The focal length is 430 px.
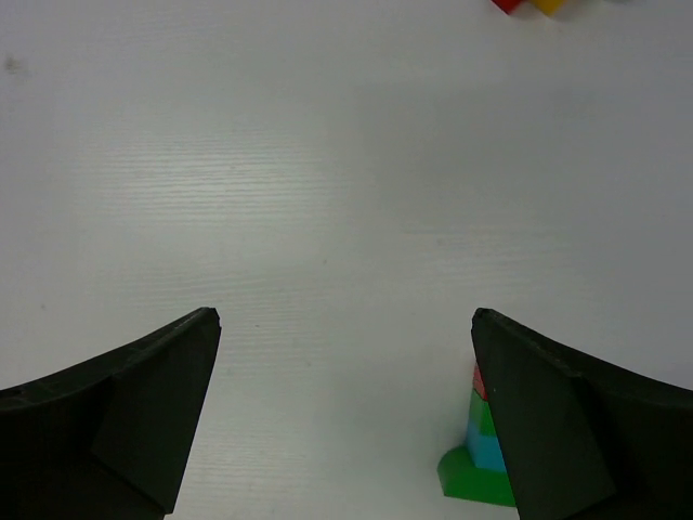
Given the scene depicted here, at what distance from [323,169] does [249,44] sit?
0.103 m

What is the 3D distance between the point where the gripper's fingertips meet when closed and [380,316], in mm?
132

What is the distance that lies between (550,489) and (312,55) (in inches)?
11.02

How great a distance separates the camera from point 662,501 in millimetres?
63

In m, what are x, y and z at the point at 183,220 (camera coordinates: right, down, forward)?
(-0.109, -0.026, 0.292)

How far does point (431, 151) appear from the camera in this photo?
279 millimetres

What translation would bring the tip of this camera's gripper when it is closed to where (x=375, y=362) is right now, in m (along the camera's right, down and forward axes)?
(0.021, 0.047, 0.127)

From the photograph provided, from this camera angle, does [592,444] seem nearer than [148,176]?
Yes

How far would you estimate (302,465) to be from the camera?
0.278 m

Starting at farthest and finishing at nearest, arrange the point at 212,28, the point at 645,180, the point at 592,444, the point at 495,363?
the point at 212,28
the point at 645,180
the point at 495,363
the point at 592,444

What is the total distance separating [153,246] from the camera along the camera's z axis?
293 mm

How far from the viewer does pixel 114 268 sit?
0.295 metres

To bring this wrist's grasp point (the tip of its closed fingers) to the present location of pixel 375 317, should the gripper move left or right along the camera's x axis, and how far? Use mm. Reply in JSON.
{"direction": "right", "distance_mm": 21}

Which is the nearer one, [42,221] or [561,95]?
[561,95]

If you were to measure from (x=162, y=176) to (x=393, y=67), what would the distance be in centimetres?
17.4

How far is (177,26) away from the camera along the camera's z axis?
0.979ft

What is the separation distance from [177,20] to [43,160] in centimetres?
13.9

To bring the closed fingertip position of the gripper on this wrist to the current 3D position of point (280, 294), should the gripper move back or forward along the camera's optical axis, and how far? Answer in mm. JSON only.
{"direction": "forward", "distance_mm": 135}

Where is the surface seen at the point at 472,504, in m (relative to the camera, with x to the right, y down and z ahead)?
(0.082, 0.155, 0.267)

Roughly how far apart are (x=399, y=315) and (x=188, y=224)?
155mm

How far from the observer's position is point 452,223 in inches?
10.86

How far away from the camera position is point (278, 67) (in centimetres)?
29.0

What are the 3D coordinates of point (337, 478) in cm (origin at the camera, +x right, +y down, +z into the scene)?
(-0.3, 14.3, 27.6)

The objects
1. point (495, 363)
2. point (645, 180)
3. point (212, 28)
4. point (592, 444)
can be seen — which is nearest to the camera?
point (592, 444)

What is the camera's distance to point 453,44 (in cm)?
28.0

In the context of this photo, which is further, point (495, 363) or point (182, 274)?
point (182, 274)

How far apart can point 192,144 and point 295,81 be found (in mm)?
83
